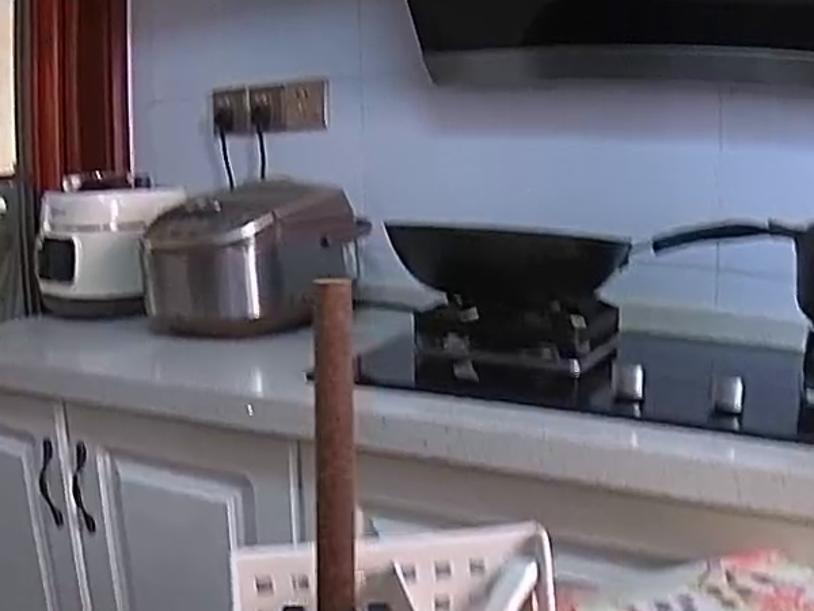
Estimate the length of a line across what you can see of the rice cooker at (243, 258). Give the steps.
True span: about 32.3 cm
Edges: (143, 268), (356, 248)
Span in the image = sqrt((356 - 143)^2 + (268 - 248)^2) = 214 px
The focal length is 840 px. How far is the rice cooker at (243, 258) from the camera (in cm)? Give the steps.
Depth = focal length * true span / span in the image = 840 * 32.3 / 214 = 126.8 cm
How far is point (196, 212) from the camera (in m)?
1.18
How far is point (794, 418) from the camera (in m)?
0.73
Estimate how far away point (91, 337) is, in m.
1.25
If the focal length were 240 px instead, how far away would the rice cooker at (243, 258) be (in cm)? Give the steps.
Depth = focal length * true span / span in the image = 240 * 32.3 / 214 = 36.2 cm
